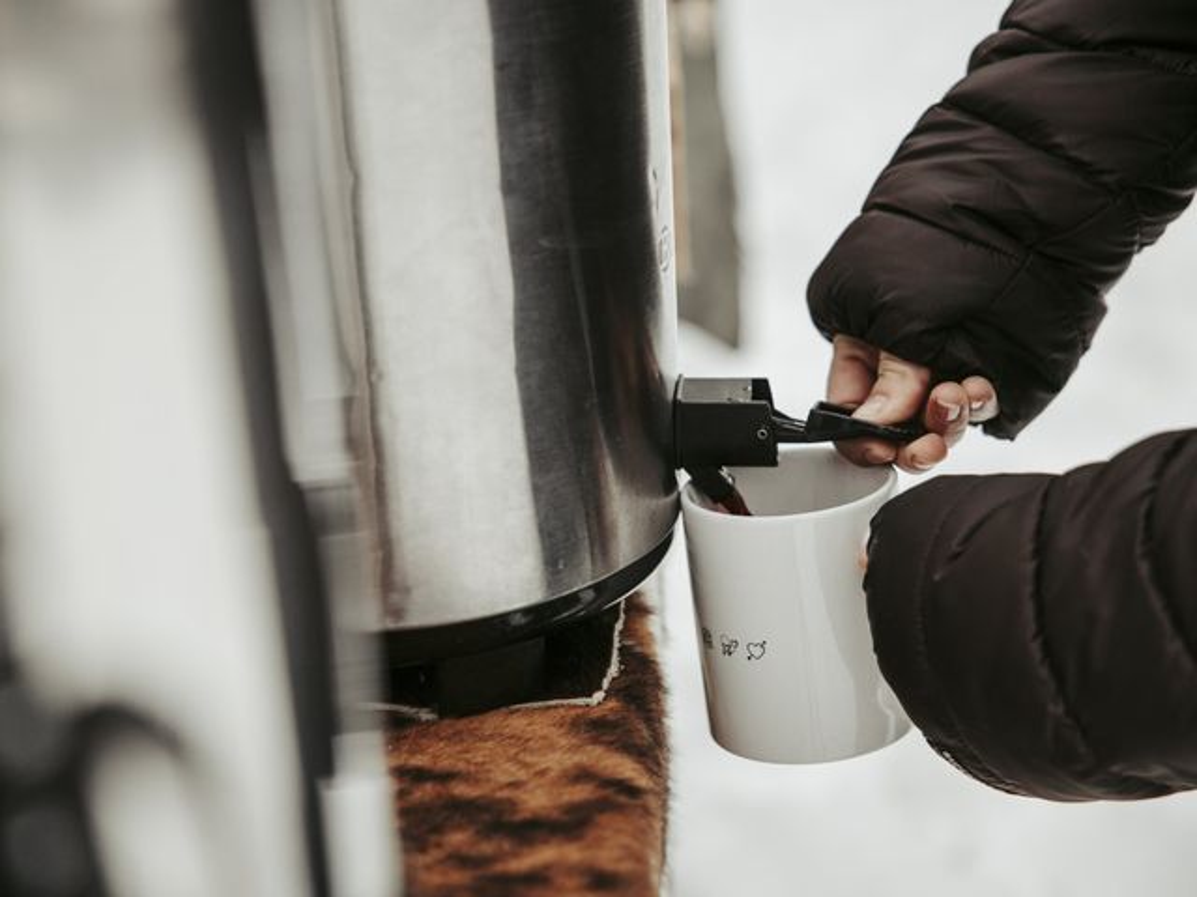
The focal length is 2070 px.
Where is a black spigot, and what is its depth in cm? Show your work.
Position in the image: (752, 430)
Edge pixels: (674, 432), (919, 425)
Span in pixels = sqrt((919 - 674)^2 + (432 - 425)^2) = 245 px
True span ≈ 9.0 cm
Depth = focal length * true span / span in pixels = 2070 * 9.0 / 245 = 76.0 cm
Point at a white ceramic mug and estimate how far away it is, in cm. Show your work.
Position in the image: (790, 612)
Edge pixels: (786, 447), (797, 761)
Span in pixels = sqrt((797 - 786)^2 + (761 - 447)^2) = 314 px
True span ≈ 11.5 cm
Depth = focal length * true span / span in pixels = 2070 * 11.5 / 314 = 75.8 cm
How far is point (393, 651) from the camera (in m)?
0.699
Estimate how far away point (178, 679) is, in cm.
47.8
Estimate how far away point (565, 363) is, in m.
0.696
